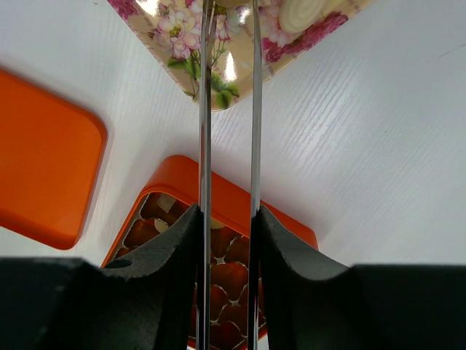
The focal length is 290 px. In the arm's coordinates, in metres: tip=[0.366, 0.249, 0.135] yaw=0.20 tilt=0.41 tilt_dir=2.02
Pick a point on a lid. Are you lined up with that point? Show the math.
Lid: pixel (52, 141)
Going straight down, the gripper lands at: (245, 135)
Error right in the image ≈ -0.187 m
Error up in the image ≈ -0.014 m
Image right, in the arm's axes = (cos(yaw), sin(yaw)) = (cos(0.20), sin(0.20)) = (0.980, 0.199)
Image up, in the arm's axes = (-sin(yaw), cos(yaw)) = (-0.199, 0.980)
Move = error right · image right + error up · image up = -0.187 · (0.980, 0.199) + (-0.014) · (-0.199, 0.980) = (-0.180, -0.051) m
Goal = tip + move = (0.366, 0.249) + (-0.180, -0.051) = (0.186, 0.198) m
Distance to move = √((-0.180)² + (-0.051)²) = 0.187 m
Lined up (within 0.02 m)? 0.187 ≥ 0.02, so no
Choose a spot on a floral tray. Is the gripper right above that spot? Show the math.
Floral tray: pixel (165, 25)
Going straight down, the gripper lands at: (245, 135)
Error right in the image ≈ -0.061 m
Error up in the image ≈ 0.087 m
Image right, in the arm's axes = (cos(yaw), sin(yaw)) = (cos(0.20), sin(0.20)) = (0.980, 0.199)
Image up, in the arm's axes = (-sin(yaw), cos(yaw)) = (-0.199, 0.980)
Move = error right · image right + error up · image up = -0.061 · (0.980, 0.199) + 0.087 · (-0.199, 0.980) = (-0.077, 0.073) m
Goal = tip + move = (0.366, 0.249) + (-0.077, 0.073) = (0.289, 0.322) m
Distance to move = √((-0.077)² + 0.073²) = 0.106 m
Lined up (within 0.02 m)? 0.106 ≥ 0.02, so no
